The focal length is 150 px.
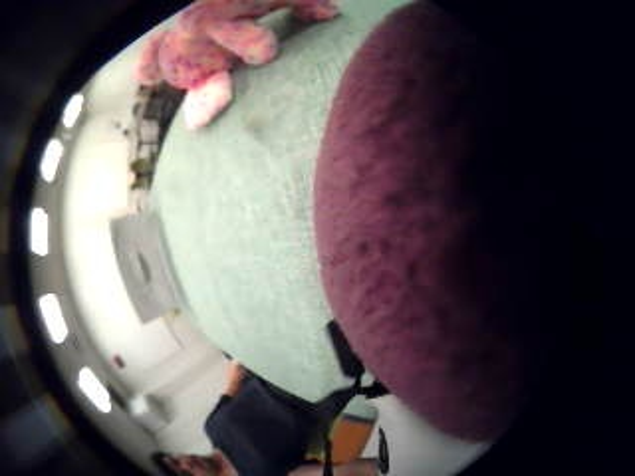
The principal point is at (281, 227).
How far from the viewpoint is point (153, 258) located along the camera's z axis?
0.368 metres

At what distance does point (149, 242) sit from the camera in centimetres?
36.6
